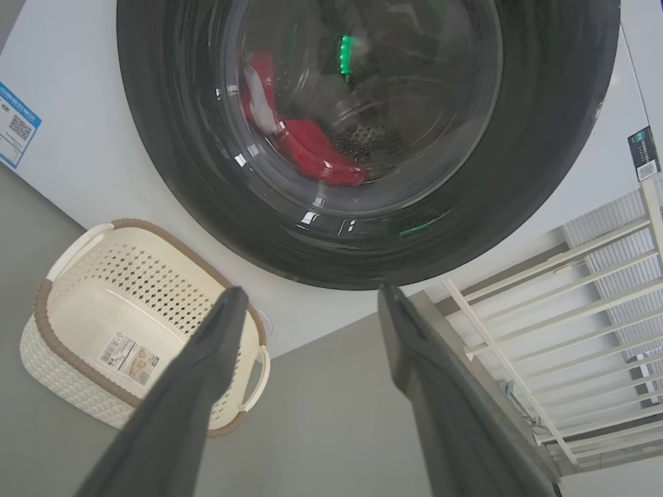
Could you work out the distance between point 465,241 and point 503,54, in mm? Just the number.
209

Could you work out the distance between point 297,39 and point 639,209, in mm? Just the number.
1618

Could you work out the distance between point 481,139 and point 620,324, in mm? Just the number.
1724

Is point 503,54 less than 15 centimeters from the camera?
No.

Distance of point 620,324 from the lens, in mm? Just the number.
1583

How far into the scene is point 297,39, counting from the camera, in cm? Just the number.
41.3

